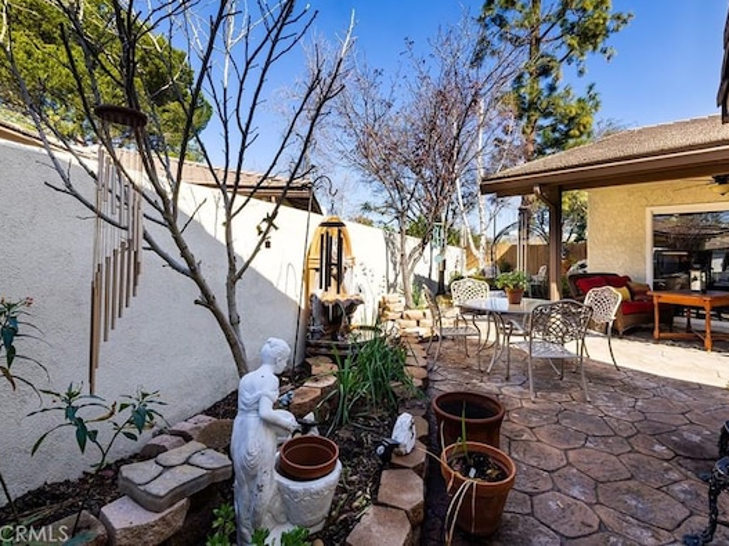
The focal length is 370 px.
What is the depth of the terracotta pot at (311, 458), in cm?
183.2
